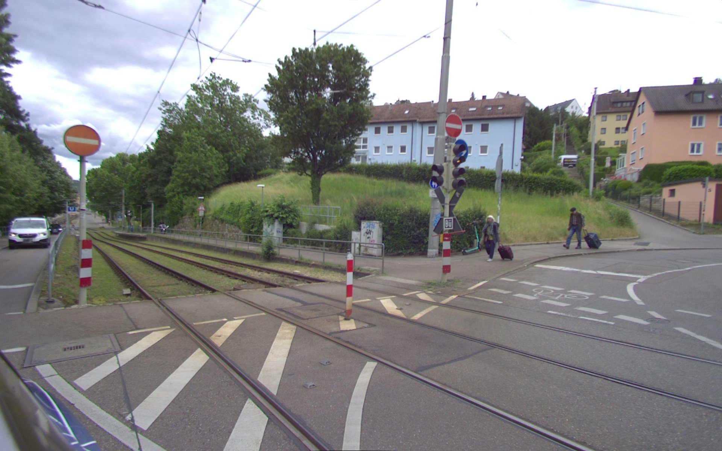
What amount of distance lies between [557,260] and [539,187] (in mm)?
23304

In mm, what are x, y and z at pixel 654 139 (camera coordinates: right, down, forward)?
(32511, -8989, 40746)

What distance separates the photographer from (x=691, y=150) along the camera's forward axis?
3959cm

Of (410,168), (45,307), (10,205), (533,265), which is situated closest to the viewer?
(45,307)

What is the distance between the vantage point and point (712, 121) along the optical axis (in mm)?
38962

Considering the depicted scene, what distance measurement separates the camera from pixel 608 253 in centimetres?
1479

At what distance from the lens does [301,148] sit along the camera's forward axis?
33.3 meters

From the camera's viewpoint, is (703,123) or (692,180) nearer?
(692,180)

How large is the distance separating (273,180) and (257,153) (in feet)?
46.2

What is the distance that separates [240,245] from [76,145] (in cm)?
1899

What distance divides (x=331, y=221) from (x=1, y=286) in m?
14.5

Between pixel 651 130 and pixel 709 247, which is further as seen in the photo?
pixel 651 130

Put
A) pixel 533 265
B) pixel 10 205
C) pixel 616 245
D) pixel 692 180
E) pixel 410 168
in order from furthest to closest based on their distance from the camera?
pixel 410 168 > pixel 10 205 > pixel 692 180 > pixel 616 245 > pixel 533 265

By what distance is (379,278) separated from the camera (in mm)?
10842

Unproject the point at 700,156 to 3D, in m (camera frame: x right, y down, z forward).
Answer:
(36.16, -6.93, 39.37)

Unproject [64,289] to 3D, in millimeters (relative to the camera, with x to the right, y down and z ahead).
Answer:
(-6942, 1504, 8945)

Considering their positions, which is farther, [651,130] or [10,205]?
[651,130]

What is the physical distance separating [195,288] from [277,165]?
5865 centimetres

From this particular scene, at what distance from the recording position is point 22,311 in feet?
22.5

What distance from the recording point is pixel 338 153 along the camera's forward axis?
29.2 meters

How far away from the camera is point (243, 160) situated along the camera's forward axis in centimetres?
5819

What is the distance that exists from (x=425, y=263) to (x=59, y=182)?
64626 mm

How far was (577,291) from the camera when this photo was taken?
811 centimetres
